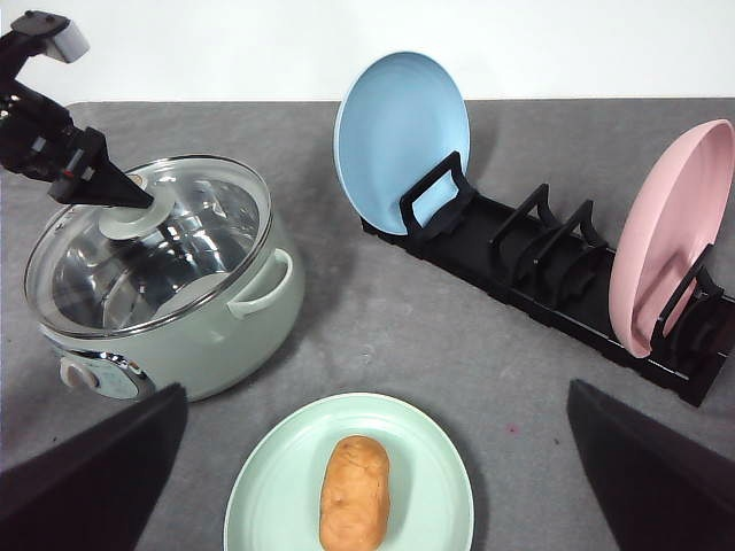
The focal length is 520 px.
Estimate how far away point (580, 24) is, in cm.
70.7
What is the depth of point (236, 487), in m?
0.437
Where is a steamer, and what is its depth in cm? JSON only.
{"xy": [230, 333], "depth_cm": 46.8}
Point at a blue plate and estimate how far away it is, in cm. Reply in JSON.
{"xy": [396, 126], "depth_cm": 59.9}
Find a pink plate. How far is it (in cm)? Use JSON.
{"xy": [678, 230], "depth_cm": 48.5}
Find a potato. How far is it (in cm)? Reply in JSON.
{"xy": [354, 488], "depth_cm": 39.3}
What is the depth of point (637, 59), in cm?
72.0
